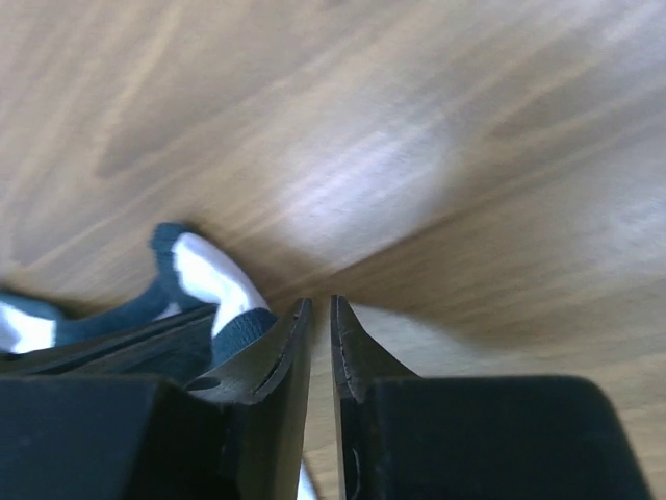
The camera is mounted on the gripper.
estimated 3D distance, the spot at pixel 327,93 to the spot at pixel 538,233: 7.9 centimeters
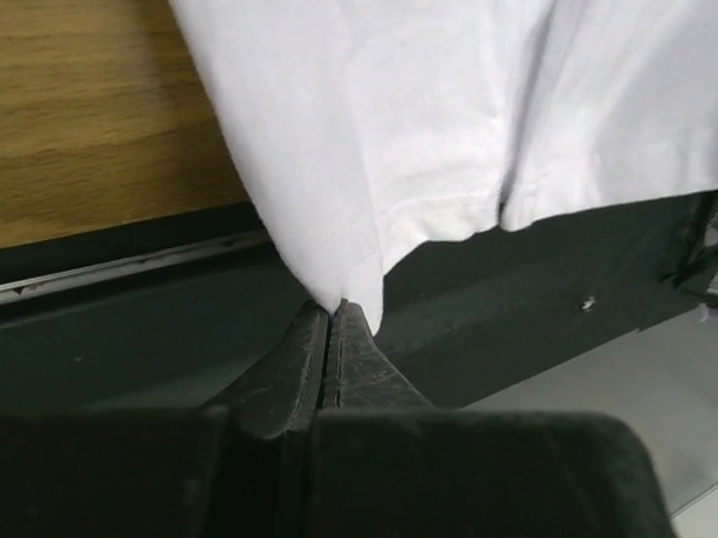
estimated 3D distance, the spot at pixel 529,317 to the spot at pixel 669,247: 11.1 centimeters
